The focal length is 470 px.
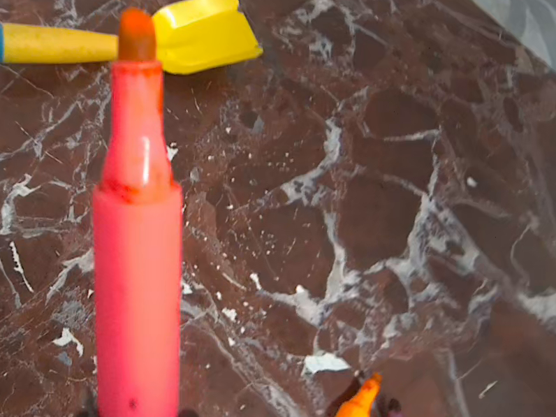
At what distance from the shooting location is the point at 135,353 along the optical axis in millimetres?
77

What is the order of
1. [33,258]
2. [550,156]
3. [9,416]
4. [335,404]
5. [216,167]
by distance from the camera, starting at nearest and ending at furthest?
[9,416]
[33,258]
[335,404]
[216,167]
[550,156]

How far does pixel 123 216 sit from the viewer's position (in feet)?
0.231

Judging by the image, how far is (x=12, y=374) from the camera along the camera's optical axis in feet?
0.740

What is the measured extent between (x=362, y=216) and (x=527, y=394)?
0.446ft

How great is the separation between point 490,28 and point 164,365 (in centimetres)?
56.2

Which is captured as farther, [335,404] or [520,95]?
[520,95]

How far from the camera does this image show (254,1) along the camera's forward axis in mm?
440

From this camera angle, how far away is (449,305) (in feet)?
1.198

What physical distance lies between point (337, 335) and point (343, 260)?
0.162 ft

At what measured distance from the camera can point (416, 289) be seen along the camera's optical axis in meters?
0.361

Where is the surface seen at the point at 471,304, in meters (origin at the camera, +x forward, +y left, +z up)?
(0.374, -0.122, -0.058)

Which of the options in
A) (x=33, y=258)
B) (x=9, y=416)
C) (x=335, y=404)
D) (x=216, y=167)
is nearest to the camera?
(x=9, y=416)

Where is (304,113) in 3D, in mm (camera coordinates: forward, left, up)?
(397, -17, 72)

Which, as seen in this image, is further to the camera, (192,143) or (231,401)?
(192,143)

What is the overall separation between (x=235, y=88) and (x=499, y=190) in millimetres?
222

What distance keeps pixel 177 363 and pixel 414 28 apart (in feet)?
1.595

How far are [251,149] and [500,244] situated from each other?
0.195 m

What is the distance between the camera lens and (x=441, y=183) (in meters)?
0.419

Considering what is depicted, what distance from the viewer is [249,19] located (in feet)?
1.393

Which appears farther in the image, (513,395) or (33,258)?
(513,395)

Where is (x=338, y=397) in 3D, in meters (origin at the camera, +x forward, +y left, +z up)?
(0.301, -0.030, -0.101)

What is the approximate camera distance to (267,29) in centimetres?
42.8
